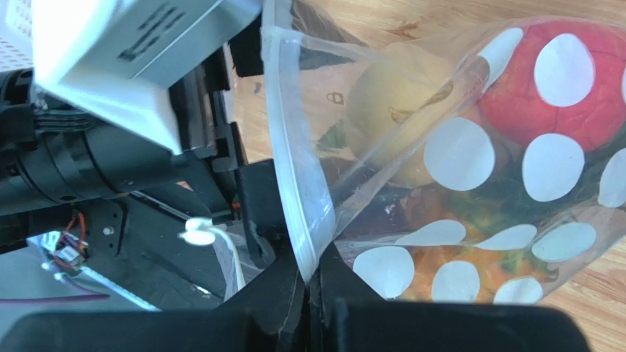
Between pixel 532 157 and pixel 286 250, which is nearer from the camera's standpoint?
pixel 286 250

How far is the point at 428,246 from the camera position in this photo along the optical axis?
0.199 meters

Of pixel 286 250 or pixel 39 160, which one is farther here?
pixel 39 160

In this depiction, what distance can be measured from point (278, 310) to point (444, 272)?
0.149m

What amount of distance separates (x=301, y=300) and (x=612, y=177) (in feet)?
0.676

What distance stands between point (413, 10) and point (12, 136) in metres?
0.281

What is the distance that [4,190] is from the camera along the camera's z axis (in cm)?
14.6

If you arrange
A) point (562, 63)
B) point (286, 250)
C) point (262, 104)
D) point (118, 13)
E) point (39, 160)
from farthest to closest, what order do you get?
point (262, 104) → point (562, 63) → point (39, 160) → point (286, 250) → point (118, 13)

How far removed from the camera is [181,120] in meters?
0.132

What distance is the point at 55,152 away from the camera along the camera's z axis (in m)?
0.144

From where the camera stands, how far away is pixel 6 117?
0.136 m

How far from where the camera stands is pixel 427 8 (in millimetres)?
312

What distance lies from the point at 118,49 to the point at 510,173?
0.183 metres

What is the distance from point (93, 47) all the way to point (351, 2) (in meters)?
0.282

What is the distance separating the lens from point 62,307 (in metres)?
0.538

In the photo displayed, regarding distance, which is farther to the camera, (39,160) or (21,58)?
(21,58)

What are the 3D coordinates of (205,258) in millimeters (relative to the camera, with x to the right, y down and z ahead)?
(-116, 90, 427)

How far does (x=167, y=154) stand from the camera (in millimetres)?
151

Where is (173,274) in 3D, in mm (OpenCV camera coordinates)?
(-159, 112, 447)

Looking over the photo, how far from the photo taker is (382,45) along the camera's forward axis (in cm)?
32.8

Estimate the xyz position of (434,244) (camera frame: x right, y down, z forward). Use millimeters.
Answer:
(61, 35, 200)

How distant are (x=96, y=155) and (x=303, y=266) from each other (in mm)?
96

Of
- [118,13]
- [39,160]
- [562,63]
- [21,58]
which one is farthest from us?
[21,58]
